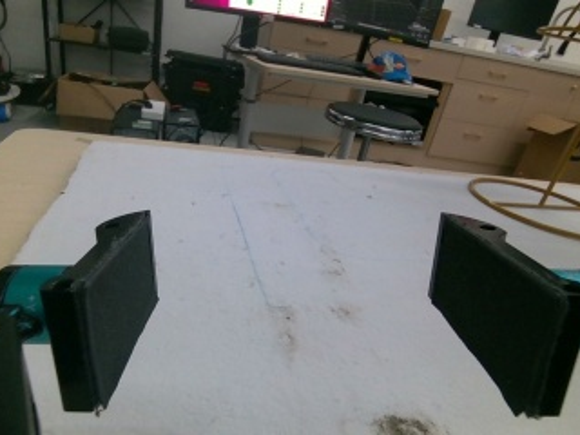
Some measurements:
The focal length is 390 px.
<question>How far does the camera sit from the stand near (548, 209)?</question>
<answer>About 0.508 m.</answer>
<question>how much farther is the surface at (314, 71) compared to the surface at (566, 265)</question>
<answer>About 1.208 m.</answer>
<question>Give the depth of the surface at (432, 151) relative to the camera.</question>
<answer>About 2.891 m.</answer>
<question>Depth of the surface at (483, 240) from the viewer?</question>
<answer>About 0.089 m.</answer>
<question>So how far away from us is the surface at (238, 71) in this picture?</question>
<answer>About 2.434 m.</answer>
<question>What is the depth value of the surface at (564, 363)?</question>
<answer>About 0.072 m.</answer>
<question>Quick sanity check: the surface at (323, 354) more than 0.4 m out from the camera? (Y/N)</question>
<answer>N.</answer>
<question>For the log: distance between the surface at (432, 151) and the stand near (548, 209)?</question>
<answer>About 2.524 m.</answer>
